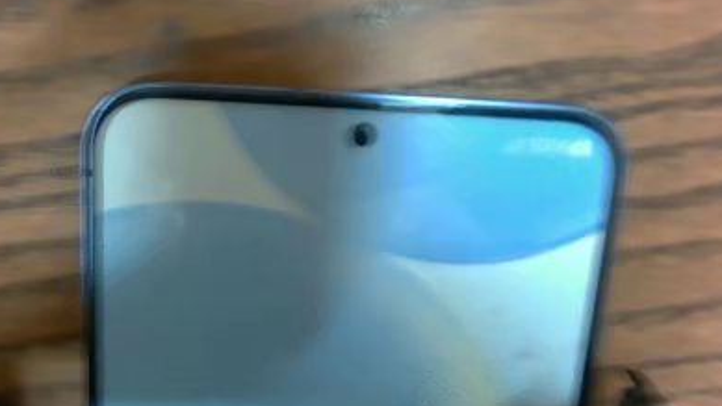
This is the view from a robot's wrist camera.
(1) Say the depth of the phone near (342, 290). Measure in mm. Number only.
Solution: 95
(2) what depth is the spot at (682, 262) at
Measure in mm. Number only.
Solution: 105
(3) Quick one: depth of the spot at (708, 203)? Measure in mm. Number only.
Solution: 104
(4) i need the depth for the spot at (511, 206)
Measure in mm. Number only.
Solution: 97
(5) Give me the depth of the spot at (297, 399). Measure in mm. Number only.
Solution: 96
